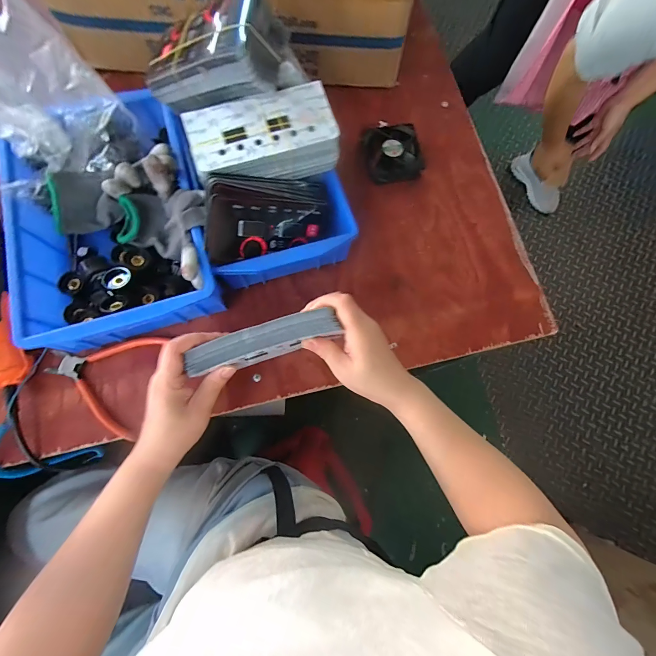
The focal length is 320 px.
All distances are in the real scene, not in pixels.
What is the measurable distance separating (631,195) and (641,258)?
0.925 ft

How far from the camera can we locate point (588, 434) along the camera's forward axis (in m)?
1.068

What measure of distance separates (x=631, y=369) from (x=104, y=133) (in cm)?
154.4

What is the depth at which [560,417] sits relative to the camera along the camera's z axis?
107.7 cm

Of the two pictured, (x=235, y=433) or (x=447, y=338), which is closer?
(x=447, y=338)

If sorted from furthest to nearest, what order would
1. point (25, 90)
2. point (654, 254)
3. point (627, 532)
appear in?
point (654, 254) → point (627, 532) → point (25, 90)

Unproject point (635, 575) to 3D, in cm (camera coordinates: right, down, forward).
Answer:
(67.3, 54.1, 69.9)

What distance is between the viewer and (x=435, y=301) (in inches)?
16.96

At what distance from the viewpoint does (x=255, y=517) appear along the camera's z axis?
1.275ft

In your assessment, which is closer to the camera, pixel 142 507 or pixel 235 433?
pixel 142 507

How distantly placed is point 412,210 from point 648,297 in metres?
1.259

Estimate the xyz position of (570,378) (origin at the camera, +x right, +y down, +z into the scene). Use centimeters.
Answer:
(83.5, 17.4, 110.3)

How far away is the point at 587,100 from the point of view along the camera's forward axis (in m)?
0.900

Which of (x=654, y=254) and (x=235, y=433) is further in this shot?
(x=654, y=254)

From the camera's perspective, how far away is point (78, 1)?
0.428 meters

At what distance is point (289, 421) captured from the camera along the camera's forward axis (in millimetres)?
1059

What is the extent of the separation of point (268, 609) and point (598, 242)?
156.7 centimetres

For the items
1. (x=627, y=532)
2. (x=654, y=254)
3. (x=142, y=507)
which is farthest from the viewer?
(x=654, y=254)

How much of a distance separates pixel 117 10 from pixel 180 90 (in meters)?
0.210

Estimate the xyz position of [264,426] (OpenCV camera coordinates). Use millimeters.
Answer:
(-203, 315, 1027)

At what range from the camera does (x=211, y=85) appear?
33.5 cm

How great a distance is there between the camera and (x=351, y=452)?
105.3cm

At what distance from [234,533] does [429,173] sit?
1.802 feet
